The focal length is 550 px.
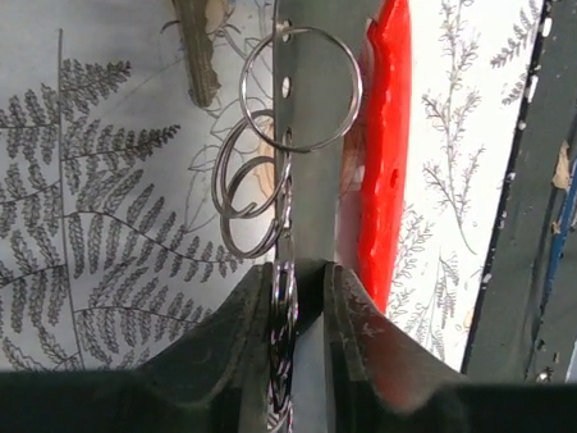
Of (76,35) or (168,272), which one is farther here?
(168,272)

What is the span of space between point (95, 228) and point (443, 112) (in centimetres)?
12.9

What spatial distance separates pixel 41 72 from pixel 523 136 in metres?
0.198

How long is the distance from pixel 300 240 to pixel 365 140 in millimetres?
57

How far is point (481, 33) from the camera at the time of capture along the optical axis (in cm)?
19.8

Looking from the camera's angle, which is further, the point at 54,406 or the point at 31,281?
the point at 31,281

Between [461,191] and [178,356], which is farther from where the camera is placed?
[461,191]

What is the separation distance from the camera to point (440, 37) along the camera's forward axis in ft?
0.609

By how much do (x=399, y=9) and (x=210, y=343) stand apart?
4.16 inches

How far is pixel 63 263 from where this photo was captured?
5.16 inches

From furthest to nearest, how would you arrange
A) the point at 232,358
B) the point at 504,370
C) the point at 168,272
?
the point at 504,370, the point at 168,272, the point at 232,358

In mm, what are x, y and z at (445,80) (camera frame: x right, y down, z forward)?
(57, -49, 194)

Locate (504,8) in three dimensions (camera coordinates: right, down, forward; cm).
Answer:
(8.2, -7.8, 20.2)

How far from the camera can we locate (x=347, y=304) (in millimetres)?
107

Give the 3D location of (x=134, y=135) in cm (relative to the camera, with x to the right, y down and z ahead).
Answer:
(-3.6, -1.9, 13.2)

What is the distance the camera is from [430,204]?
21.1cm

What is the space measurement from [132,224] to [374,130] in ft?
0.240

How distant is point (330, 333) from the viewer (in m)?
0.098

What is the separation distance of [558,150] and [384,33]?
0.159 metres

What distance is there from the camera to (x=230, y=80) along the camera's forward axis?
142 mm

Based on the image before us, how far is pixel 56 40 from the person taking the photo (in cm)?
11.5

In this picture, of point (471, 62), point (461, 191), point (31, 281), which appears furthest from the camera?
point (461, 191)

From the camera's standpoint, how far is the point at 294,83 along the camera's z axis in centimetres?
10.4
